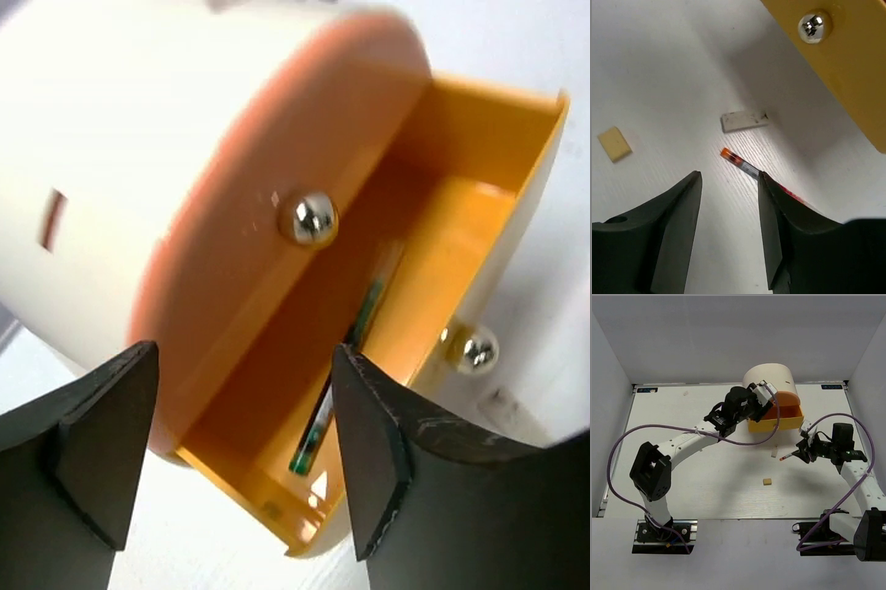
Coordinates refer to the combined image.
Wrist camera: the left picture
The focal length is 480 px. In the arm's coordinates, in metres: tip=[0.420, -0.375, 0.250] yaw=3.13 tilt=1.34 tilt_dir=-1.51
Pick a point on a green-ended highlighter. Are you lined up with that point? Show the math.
Green-ended highlighter: pixel (305, 449)
Going straight down, the gripper lands at: (319, 426)
Offset right in the image ≈ -0.008 m
Offset up in the image ≈ -0.011 m
Image right, in the arm's axes = (cos(yaw), sin(yaw)) = (cos(3.13), sin(3.13)) = (-1.000, 0.012)
Image up, in the arm's axes = (-sin(yaw), cos(yaw)) = (-0.012, -1.000)
Move = offset right · image right + offset up · image up = -0.008 · (-1.000, 0.012) + (-0.011) · (-0.012, -1.000) = (0.008, 0.011) m
Goal = tip + move = (0.420, -0.375) + (0.008, 0.011) = (0.428, -0.364) m
Length of the move = √(0.008² + 0.011²) = 0.014 m
Lined up (within 0.02 m)? 0.014 < 0.02, so yes
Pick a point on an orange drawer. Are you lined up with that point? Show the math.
Orange drawer: pixel (246, 232)
Going straight down, the gripper lands at: (319, 426)
Offset right in the image ≈ -0.002 m
Offset up in the image ≈ 0.049 m
Image right, in the arm's axes = (cos(yaw), sin(yaw)) = (cos(3.13), sin(3.13)) = (-1.000, 0.012)
Image up, in the arm's axes = (-sin(yaw), cos(yaw)) = (-0.012, -1.000)
Move = offset right · image right + offset up · image up = -0.002 · (-1.000, 0.012) + 0.049 · (-0.012, -1.000) = (0.001, -0.049) m
Goal = tip + move = (0.420, -0.375) + (0.001, -0.049) = (0.421, -0.424) m
Length of the move = √(0.001² + (-0.049)²) = 0.049 m
Lined up (within 0.02 m)? 0.049 ≥ 0.02, so no
